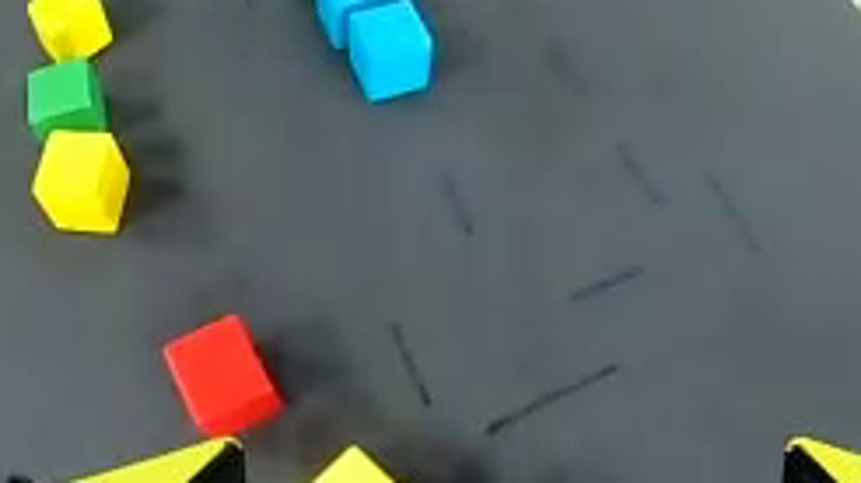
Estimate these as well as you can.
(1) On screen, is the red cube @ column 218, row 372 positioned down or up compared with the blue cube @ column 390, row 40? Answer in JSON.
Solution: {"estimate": "down"}
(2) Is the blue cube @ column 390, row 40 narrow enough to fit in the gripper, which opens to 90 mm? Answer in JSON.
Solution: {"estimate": true}
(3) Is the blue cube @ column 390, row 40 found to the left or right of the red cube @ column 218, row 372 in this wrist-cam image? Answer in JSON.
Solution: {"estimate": "right"}
